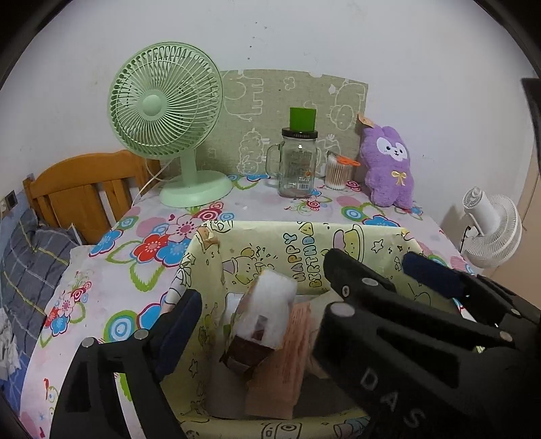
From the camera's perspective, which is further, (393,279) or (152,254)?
(152,254)

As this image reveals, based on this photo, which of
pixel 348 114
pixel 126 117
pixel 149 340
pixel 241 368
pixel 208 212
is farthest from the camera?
pixel 348 114

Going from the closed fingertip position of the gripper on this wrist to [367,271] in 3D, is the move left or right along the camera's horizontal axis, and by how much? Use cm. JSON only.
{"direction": "right", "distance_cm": 4.4}

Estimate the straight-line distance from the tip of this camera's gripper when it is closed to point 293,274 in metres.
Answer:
0.065

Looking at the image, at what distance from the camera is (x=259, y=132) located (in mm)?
476

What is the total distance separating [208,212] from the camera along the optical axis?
0.373 meters

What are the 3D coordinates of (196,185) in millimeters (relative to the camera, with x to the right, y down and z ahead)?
(-165, -110, 419)

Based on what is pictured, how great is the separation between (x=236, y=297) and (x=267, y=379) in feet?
0.360

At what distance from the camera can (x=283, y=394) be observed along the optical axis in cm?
9.9

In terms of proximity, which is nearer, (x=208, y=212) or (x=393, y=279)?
(x=393, y=279)

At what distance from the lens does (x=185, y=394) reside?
9.1 cm

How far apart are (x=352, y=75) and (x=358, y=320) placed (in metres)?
0.557

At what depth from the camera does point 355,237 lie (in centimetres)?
17.4

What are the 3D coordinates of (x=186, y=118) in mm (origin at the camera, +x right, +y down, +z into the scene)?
(-132, -181, 264)

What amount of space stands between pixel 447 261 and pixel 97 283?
1.866ft

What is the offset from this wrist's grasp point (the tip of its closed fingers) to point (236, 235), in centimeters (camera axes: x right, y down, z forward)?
(-3.0, -3.5, 3.9)

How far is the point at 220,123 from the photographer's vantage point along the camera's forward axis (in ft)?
1.505

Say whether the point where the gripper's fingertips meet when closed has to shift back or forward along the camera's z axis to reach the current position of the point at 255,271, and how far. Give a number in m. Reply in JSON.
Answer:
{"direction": "forward", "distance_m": 0.060}

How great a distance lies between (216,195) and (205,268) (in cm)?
28.5

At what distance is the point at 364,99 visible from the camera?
0.408 metres

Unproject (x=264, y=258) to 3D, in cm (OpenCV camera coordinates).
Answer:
(-0.7, 1.9, 18.2)

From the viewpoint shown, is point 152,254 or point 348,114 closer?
point 152,254

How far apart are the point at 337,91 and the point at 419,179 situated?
37.7 cm

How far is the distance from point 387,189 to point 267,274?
1.305ft

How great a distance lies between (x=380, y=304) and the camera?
6.5 cm

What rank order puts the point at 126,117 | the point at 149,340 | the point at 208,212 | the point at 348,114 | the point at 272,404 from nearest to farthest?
the point at 149,340, the point at 272,404, the point at 126,117, the point at 208,212, the point at 348,114

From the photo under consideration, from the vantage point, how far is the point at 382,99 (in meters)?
0.401
